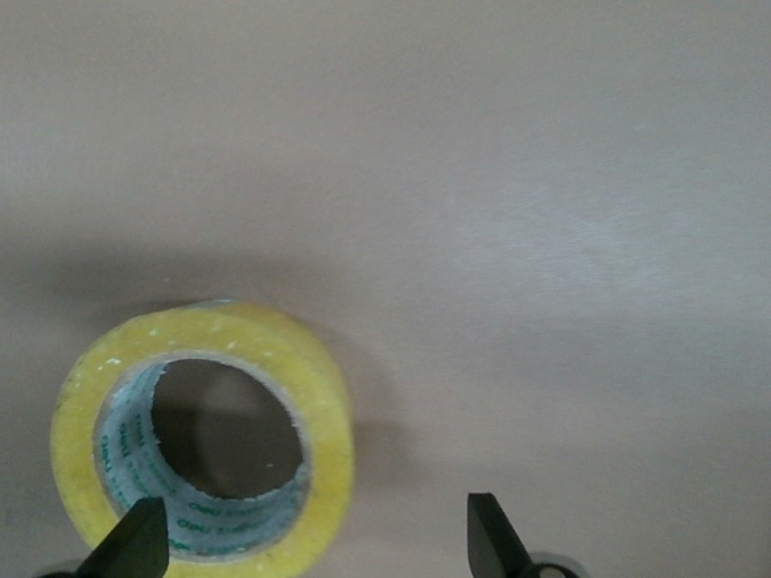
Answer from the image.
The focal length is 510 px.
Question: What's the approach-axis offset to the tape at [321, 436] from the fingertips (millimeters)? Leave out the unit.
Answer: 18

